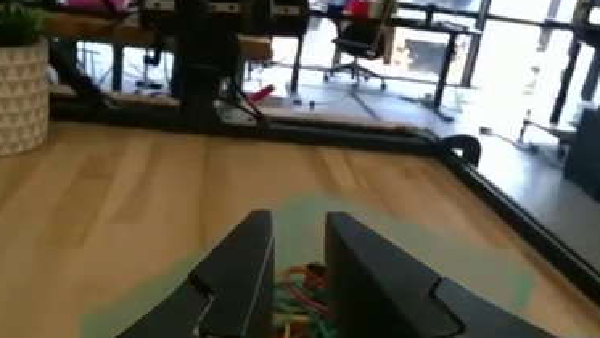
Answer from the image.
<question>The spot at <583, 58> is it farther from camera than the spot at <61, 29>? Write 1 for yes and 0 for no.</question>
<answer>1</answer>
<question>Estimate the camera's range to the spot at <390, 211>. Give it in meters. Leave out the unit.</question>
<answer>0.60</answer>
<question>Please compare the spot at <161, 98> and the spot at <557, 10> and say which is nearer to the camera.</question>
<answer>spot at <161, 98></answer>
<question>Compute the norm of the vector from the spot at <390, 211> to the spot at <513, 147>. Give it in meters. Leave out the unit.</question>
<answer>3.83</answer>
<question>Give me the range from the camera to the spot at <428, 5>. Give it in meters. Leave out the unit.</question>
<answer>4.67</answer>
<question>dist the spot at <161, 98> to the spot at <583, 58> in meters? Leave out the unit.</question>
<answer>4.07</answer>
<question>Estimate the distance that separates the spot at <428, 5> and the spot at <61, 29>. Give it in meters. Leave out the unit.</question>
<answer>3.75</answer>
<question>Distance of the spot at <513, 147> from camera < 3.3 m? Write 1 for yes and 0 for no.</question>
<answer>0</answer>
